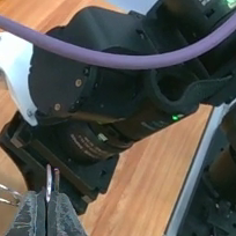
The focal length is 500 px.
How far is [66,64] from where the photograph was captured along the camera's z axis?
0.979 feet

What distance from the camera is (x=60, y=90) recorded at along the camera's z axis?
0.301 metres

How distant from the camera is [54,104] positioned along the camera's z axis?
304mm

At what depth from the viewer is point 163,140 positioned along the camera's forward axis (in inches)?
25.17

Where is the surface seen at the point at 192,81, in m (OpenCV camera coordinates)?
(0.044, -0.022, 0.317)

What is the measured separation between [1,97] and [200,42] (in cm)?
35.5

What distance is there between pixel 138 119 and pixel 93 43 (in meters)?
0.076

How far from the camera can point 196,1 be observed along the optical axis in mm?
310

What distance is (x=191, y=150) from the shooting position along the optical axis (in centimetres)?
64.3

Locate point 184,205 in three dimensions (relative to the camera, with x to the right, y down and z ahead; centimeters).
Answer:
(7.3, 10.0, 58.0)

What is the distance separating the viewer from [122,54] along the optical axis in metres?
0.293

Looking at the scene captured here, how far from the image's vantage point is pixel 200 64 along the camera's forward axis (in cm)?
31.7

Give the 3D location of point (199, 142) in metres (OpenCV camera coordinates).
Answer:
(0.101, 0.032, 0.658)

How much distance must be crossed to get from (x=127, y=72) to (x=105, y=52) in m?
0.023

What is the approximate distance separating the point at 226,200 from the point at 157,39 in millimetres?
314

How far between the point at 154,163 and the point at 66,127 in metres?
0.243

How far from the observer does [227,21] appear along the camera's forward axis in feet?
0.971
